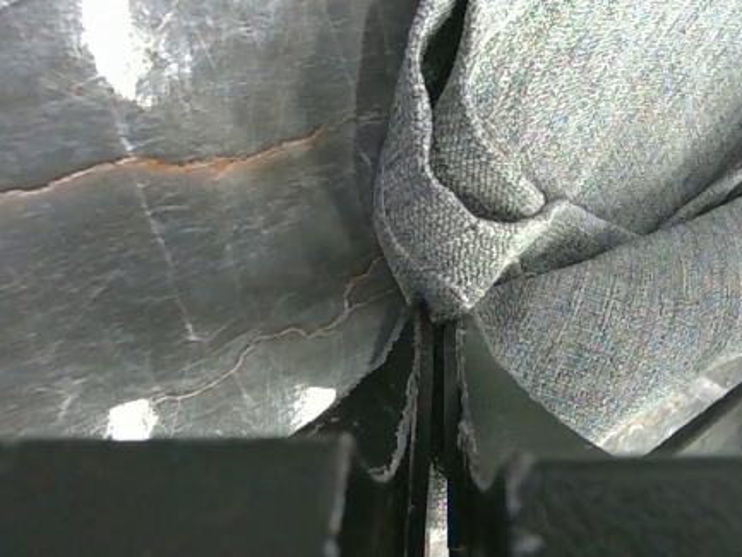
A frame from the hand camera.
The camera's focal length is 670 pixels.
<question>With 4 inches more along my pointing direction, would I still be short of the napkin @ 662,113? Reply YES or NO.</question>
<answer>NO.</answer>
